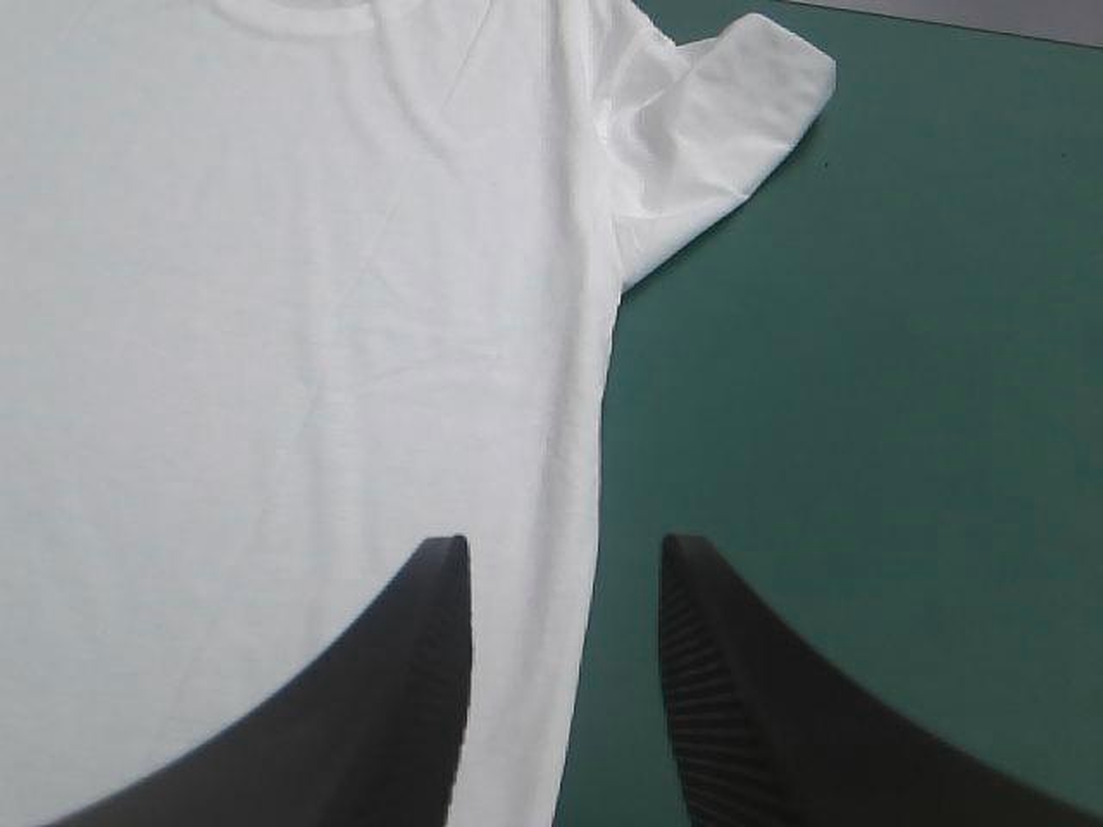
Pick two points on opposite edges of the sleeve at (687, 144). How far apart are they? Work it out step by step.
True span ~ 11.7 cm
Opposite edges: (602, 144), (795, 144)
Span in the image = 795 - 602 = 193 px
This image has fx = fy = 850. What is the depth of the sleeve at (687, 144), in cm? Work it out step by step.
Distance from the camera = focal length * true span / span in the image = 850 * 11.7 / 193 = 51.5 cm
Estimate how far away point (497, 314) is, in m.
0.455
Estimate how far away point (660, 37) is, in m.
0.568
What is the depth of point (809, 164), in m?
0.512
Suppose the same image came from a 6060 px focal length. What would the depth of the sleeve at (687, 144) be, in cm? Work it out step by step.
Distance from the camera = focal length * true span / span in the image = 6060 * 11.7 / 193 = 367.4 cm
